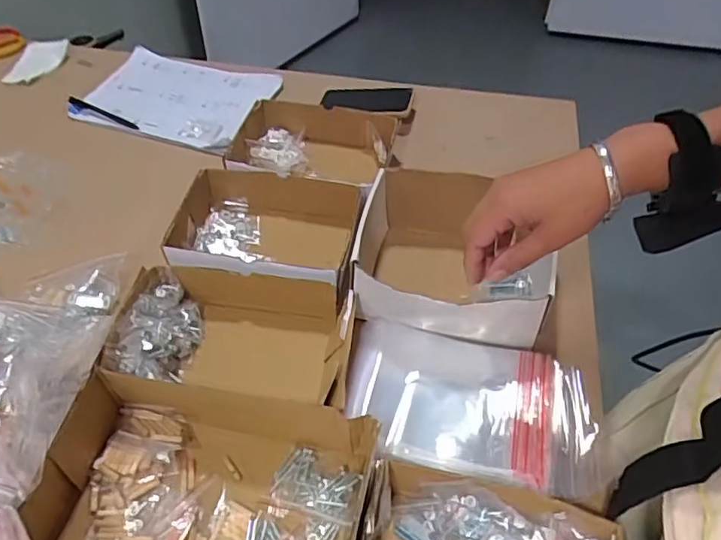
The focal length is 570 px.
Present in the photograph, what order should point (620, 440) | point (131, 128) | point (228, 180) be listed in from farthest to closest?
1. point (131, 128)
2. point (228, 180)
3. point (620, 440)

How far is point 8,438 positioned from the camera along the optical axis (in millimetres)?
470

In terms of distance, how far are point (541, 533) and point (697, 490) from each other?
0.553 ft

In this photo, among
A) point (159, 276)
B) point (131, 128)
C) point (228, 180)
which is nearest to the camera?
point (159, 276)

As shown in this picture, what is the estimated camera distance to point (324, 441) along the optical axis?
573 millimetres

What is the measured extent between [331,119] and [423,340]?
1.163ft

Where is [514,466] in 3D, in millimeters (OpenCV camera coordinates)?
(150, 191, 559)

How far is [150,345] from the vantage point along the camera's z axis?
58.3 centimetres

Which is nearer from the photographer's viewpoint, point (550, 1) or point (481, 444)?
point (481, 444)

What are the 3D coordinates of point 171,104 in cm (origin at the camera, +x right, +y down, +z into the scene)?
(-30.0, -26.4, 90.5)

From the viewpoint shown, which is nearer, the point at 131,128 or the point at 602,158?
the point at 602,158

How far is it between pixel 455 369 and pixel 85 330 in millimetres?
408

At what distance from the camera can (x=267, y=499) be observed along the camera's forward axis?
53.3 centimetres

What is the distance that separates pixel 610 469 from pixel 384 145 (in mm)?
498

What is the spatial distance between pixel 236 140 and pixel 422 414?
1.523ft

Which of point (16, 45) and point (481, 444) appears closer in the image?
point (481, 444)

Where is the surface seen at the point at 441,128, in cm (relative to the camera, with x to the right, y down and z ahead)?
(12.8, -22.3, 90.2)

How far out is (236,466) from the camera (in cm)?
55.2

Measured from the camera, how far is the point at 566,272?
62.6 centimetres

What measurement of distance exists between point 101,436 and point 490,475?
0.374m

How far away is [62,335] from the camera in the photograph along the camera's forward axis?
58.9 cm

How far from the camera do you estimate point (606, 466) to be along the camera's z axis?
1.785 feet

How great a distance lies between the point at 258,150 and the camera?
803 mm
